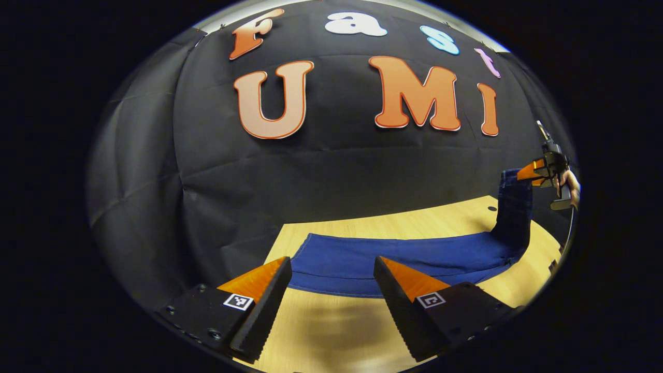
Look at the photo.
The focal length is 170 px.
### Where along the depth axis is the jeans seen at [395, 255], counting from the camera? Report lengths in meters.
about 0.447 meters

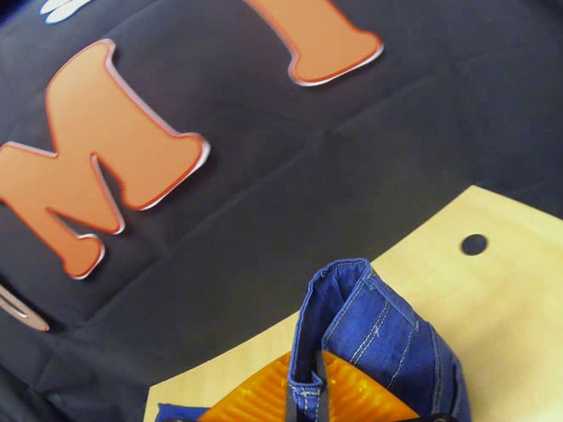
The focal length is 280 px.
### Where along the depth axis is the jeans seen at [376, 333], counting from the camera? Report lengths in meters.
about 0.137 meters

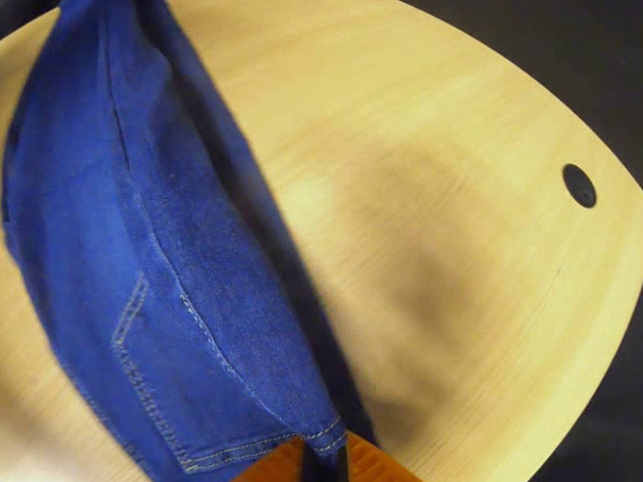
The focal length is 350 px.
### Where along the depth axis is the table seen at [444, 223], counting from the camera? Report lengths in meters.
about 0.221 meters

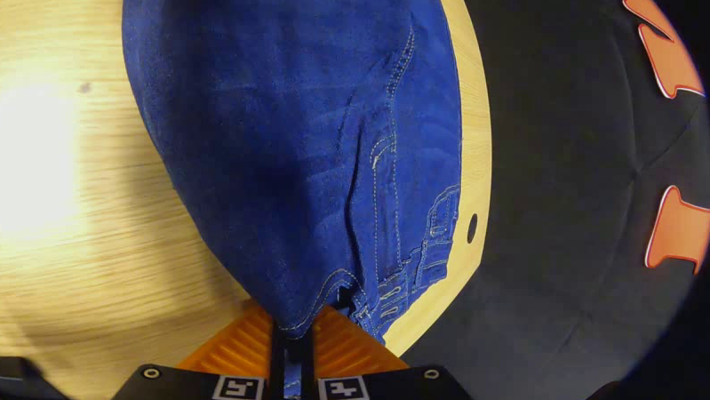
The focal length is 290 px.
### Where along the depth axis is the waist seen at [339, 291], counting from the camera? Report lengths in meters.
about 0.167 meters

